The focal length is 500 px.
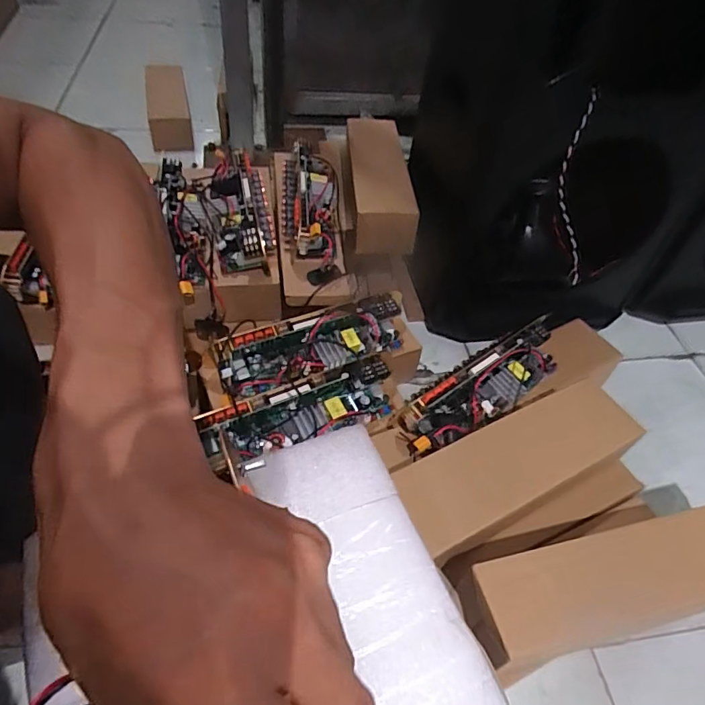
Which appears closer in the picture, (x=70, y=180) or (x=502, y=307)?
(x=70, y=180)

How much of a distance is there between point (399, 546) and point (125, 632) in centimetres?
19.8

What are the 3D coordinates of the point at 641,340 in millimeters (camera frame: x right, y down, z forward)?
(507, -21, 884)

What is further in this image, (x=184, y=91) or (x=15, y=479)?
(x=184, y=91)

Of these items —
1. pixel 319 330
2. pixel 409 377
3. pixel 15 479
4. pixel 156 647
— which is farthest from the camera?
pixel 409 377

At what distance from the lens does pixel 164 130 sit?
1.102 m

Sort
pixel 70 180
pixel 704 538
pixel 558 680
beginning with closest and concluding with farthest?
1. pixel 70 180
2. pixel 704 538
3. pixel 558 680

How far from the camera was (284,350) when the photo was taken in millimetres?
667

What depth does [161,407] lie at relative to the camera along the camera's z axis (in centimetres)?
19.4

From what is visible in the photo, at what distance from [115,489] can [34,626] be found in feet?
0.514

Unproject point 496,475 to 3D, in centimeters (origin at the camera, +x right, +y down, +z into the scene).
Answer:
(14.6, 12.5, 51.2)

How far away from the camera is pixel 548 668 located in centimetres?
53.7

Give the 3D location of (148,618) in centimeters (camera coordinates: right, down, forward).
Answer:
(-5.2, 6.8, 12.8)

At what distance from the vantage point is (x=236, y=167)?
2.539ft

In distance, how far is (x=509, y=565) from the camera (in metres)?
0.443

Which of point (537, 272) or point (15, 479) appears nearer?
point (15, 479)

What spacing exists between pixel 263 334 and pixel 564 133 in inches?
20.84

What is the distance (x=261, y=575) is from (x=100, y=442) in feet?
0.262

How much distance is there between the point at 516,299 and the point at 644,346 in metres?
0.253

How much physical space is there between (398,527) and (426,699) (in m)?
0.087

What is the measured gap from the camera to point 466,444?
1.768 ft

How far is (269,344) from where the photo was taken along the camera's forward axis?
0.658 metres

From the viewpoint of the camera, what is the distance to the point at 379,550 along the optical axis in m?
0.299
